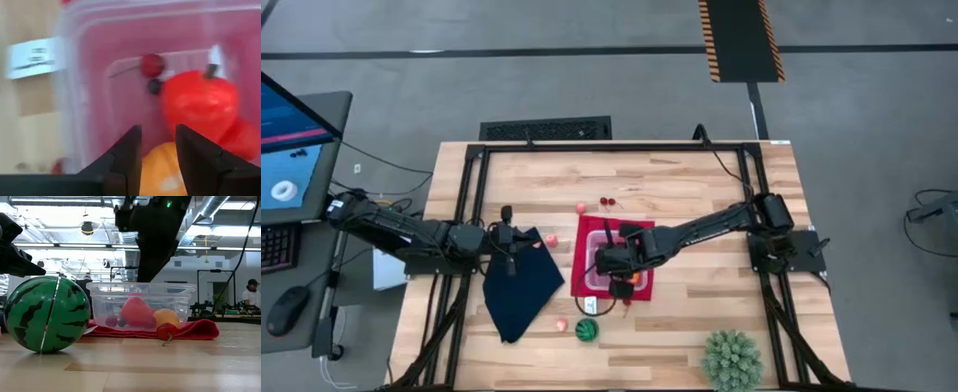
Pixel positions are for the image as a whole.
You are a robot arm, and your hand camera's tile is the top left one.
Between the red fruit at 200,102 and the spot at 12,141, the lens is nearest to the red fruit at 200,102.
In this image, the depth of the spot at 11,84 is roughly 0.180 meters.
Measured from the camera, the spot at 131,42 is 0.160 meters away.
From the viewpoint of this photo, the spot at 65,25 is 0.111 meters away.
